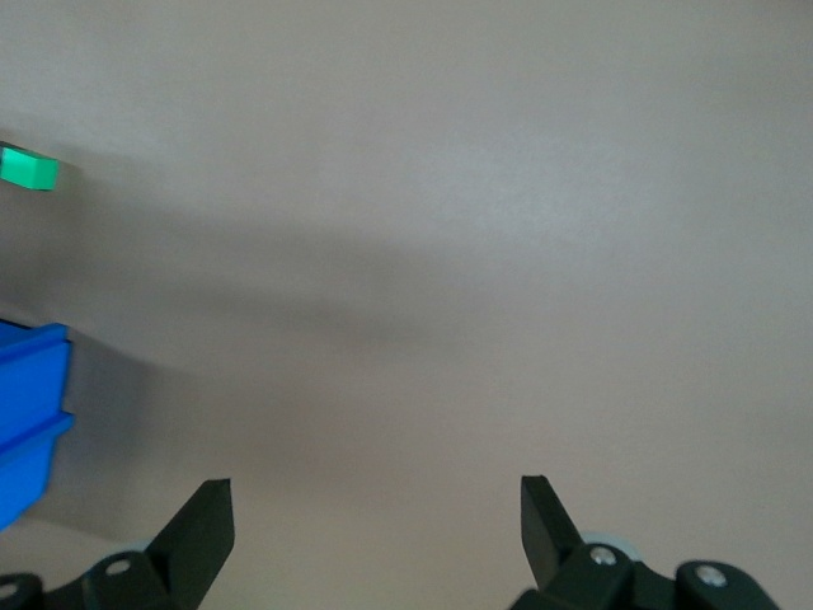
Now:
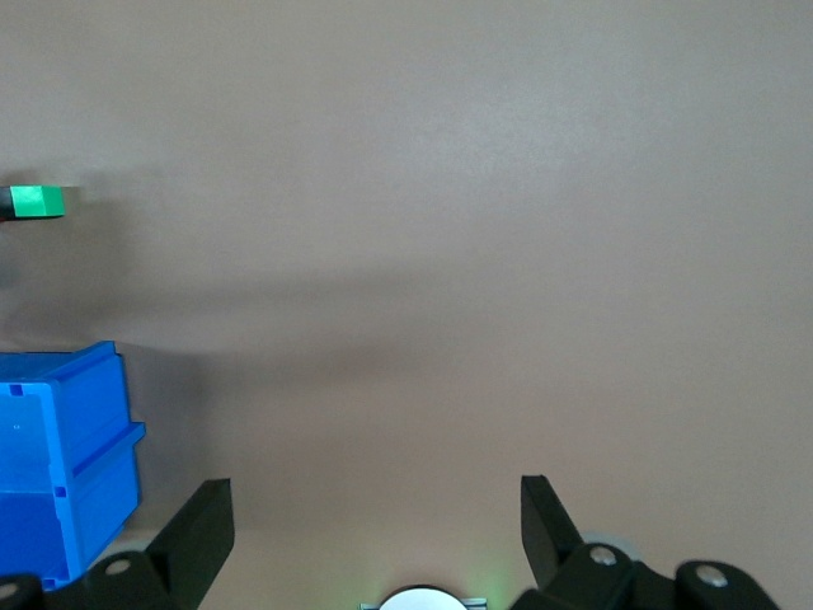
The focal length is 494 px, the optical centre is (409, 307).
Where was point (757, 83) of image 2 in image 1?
[759, 266]
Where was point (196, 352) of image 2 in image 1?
[147, 360]
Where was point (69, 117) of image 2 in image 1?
[86, 96]
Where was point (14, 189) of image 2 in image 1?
[7, 154]
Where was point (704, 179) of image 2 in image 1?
[687, 340]
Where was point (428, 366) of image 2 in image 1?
[375, 439]
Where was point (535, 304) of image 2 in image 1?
[495, 410]
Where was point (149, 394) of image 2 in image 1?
[87, 387]
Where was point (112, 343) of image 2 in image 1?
[64, 328]
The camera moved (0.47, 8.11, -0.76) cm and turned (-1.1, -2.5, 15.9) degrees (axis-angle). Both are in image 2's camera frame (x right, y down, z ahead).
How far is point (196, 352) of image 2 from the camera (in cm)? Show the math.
Match in image 1: (147, 360)
Lens distortion: small
Corrected for the turn = (147, 360) rotated by (1.1, 2.5, -15.9) degrees = (197, 415)
Shift in y = 415 - 352 = 63 px
Pixels from centre = 415 - 307 = 108 px
Depth = (focal length · move down - pixels from centre · move ahead) / shift = (494 · 8.11 - 108 · (-0.76)) / 63 = (4006.34 - (-82.08)) / 63 = 4088.42 / 63 = 64.9 cm
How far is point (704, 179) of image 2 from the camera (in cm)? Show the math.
Match in image 1: (687, 340)
Lens distortion: small
Corrected for the turn = (687, 340) rotated by (1.1, 2.5, -15.9) degrees = (713, 249)
Shift in y = 249 - 179 = 70 px
Pixels from centre = 249 - 307 = -58 px
Depth = (focal length · move down - pixels from centre · move ahead) / shift = (494 · 8.11 - (-58) · (-0.76)) / 70 = (4006.34 - 44.08) / 70 = 3962.26 / 70 = 56.6 cm
